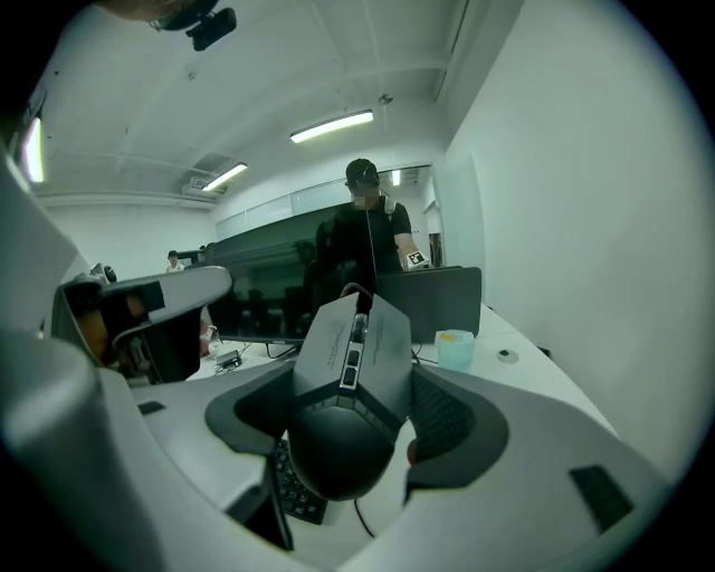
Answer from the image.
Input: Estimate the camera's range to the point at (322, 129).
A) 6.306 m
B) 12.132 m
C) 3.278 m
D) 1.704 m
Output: D
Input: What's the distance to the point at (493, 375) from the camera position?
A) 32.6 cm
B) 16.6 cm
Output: A
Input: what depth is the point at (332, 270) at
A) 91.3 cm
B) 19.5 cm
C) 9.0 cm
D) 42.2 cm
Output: D
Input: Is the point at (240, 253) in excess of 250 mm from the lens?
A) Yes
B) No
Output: A
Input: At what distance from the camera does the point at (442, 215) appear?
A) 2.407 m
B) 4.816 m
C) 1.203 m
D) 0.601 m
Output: A
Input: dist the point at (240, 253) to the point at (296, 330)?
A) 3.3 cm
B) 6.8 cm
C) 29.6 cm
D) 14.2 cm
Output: C
